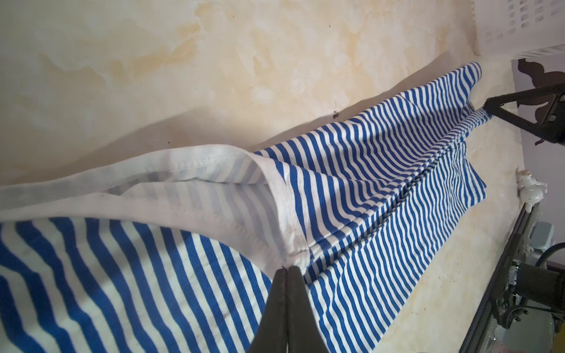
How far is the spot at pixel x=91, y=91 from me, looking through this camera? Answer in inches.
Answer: 4.2 inches
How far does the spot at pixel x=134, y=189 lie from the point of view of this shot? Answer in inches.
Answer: 4.3 inches
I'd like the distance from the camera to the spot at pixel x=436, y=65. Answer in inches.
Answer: 11.3 inches
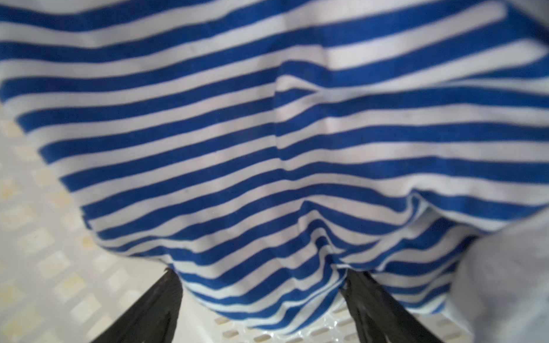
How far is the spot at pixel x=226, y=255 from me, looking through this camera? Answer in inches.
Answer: 3.2 inches
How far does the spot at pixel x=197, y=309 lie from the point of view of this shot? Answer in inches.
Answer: 4.7 inches
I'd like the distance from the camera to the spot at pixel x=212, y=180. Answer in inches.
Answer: 3.1 inches
